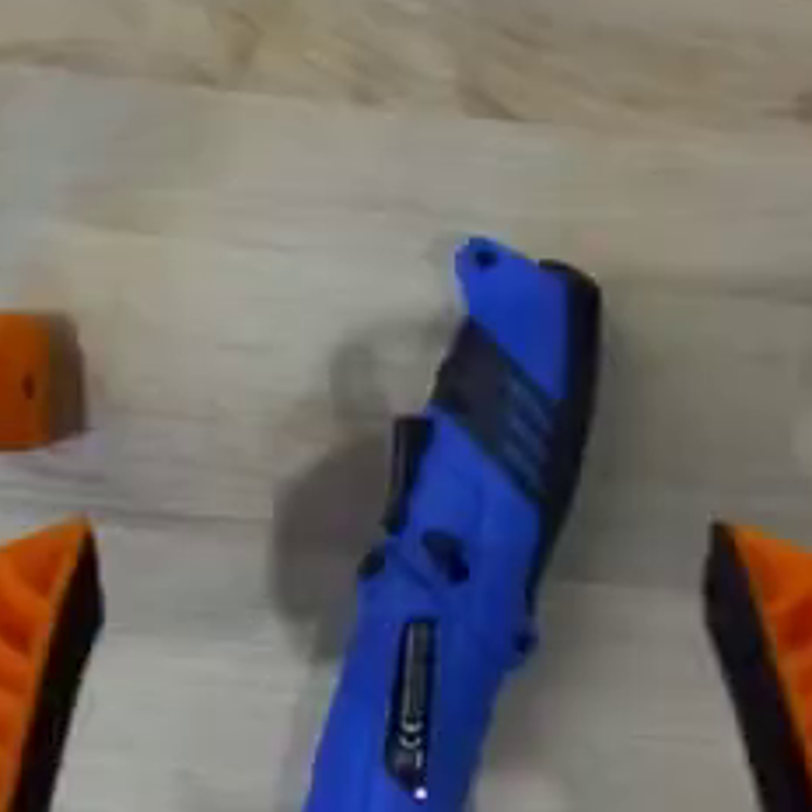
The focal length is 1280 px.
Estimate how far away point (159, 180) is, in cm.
38.9
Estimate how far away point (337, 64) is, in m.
0.385
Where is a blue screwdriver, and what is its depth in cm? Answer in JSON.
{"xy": [491, 449], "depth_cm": 35.6}
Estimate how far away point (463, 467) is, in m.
0.357
